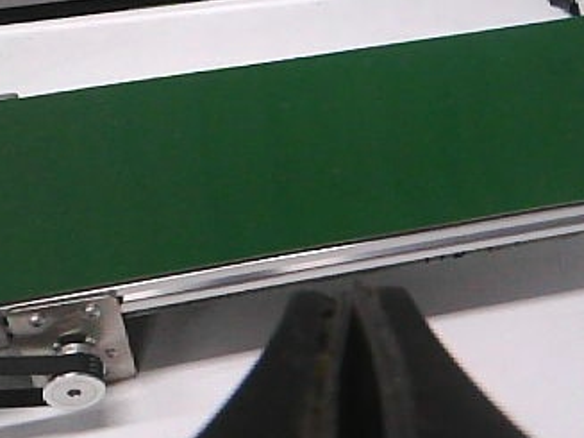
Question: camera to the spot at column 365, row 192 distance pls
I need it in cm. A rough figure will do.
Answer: 44 centimetres

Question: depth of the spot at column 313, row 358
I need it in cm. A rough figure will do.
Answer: 10 centimetres

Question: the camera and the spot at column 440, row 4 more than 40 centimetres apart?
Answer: Yes

